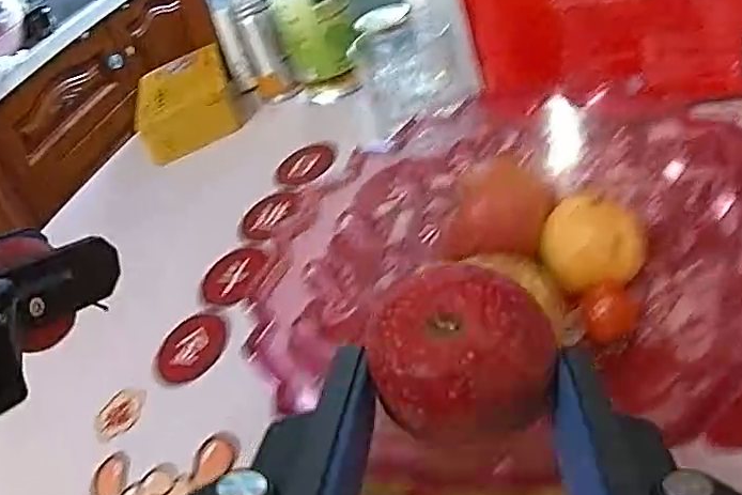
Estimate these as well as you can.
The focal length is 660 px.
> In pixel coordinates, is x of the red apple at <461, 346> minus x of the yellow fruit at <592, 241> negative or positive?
Negative
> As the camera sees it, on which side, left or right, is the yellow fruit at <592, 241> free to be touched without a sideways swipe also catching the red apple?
Right
